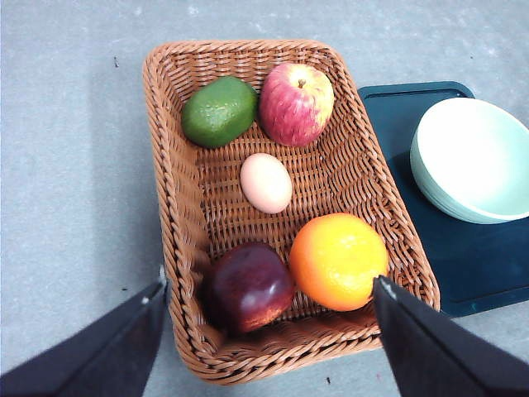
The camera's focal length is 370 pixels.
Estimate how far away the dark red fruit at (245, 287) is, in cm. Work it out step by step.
True size ≈ 6.9 cm
Edge pixels: (204, 312), (286, 265)
Size in pixels = √((286 - 204)² + (312 - 265)²) = 95 px
Depth = focal length · true size / size in pixels = 370 · 6.9 / 95 = 26.9 cm
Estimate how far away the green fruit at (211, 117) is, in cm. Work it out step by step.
True size ≈ 7.8 cm
Edge pixels: (186, 136), (252, 88)
Size in pixels = √((252 - 186)² + (136 - 88)²) = 82 px
Depth = focal length · true size / size in pixels = 370 · 7.8 / 82 = 35.2 cm
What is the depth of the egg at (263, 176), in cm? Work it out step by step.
True size ≈ 5.9 cm
Edge pixels: (252, 154), (280, 211)
Size in pixels = √((280 - 252)² + (211 - 154)²) = 64 px
Depth = focal length · true size / size in pixels = 370 · 5.9 / 64 = 34.1 cm
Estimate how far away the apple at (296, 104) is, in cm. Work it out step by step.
True size ≈ 7.6 cm
Edge pixels: (296, 64), (296, 145)
Size in pixels = 145 - 64 = 81 px
Depth = focal length · true size / size in pixels = 370 · 7.6 / 81 = 34.7 cm
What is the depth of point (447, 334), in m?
0.09
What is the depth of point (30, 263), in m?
0.31
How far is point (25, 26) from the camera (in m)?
0.42
